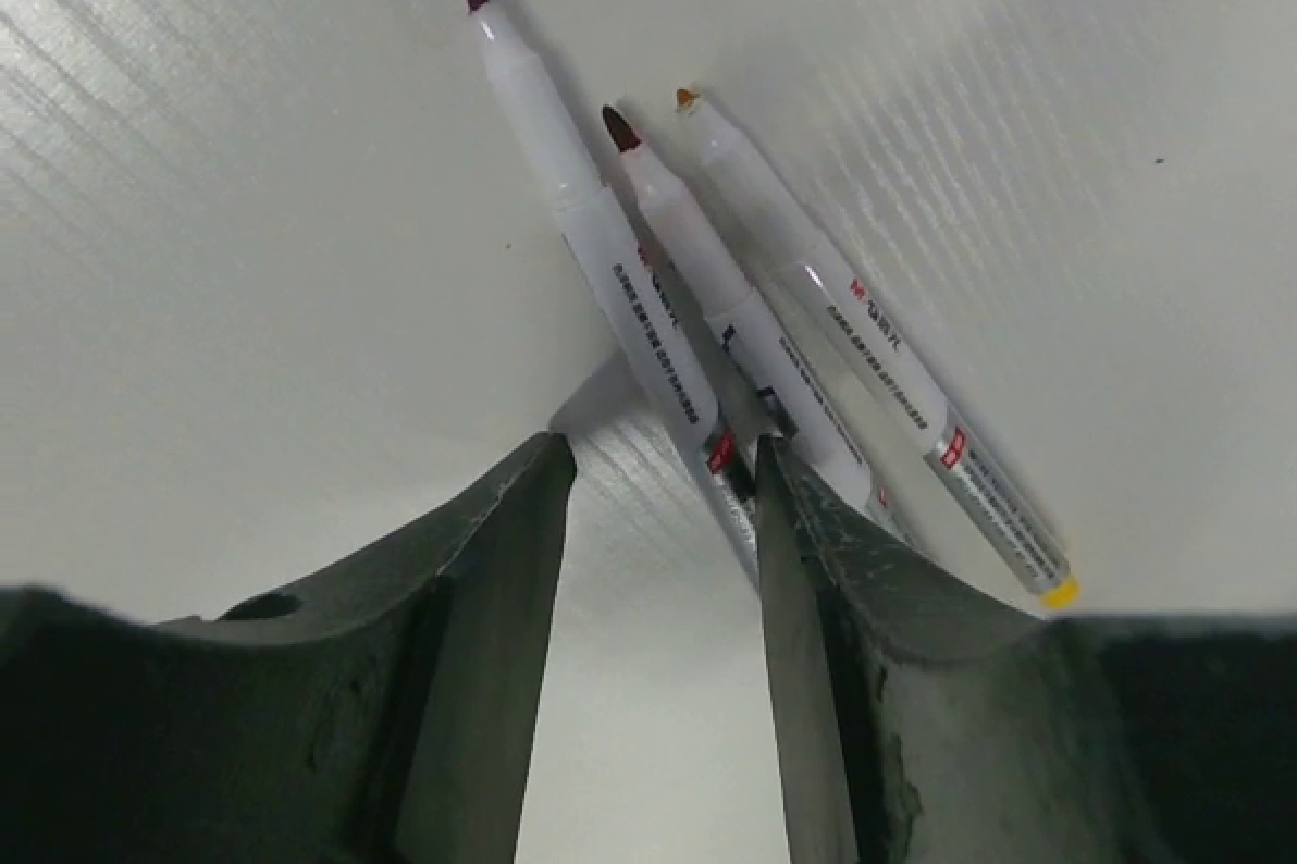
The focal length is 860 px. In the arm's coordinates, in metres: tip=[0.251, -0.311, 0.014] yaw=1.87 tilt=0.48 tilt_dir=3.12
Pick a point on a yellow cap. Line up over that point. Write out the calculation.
Yellow cap: at (1067, 593)
Spot straight below the gripper: (701, 454)
Offset right in the picture ≈ 0.077 m
Offset up in the picture ≈ -0.040 m
Picture right, in the arm's axes = (cos(yaw), sin(yaw)) = (cos(1.87), sin(1.87)) = (-0.295, 0.956)
Picture up, in the arm's axes = (-sin(yaw), cos(yaw)) = (-0.956, -0.295)
Move = offset right × picture right + offset up × picture up = 0.077 × (-0.295, 0.956) + (-0.040) × (-0.956, -0.295) = (0.016, 0.085) m
Goal = tip + move = (0.251, -0.311) + (0.016, 0.085) = (0.267, -0.226) m
Length of the move = √(0.016² + 0.085²) = 0.086 m
Lined up before the move (within 0.02 m)? 0.086 ≥ 0.02, so no
